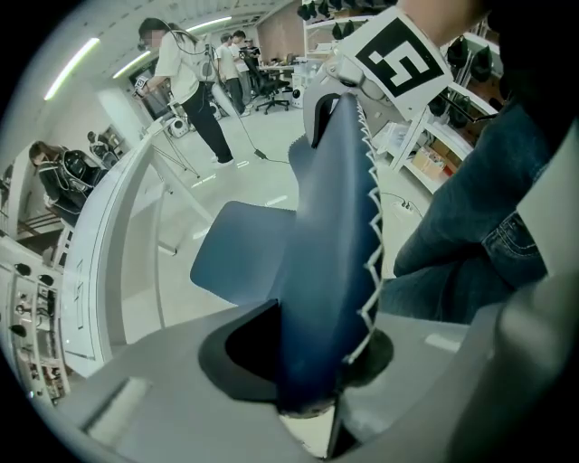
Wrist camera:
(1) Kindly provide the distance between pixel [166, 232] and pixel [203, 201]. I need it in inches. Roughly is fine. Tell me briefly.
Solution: Pixel [166, 232] and pixel [203, 201] are 19 inches apart.
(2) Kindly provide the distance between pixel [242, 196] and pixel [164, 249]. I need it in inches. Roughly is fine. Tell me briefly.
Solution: Pixel [242, 196] and pixel [164, 249] are 31 inches apart.
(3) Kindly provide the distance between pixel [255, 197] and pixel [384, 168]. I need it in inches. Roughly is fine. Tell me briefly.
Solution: Pixel [255, 197] and pixel [384, 168] are 53 inches apart.
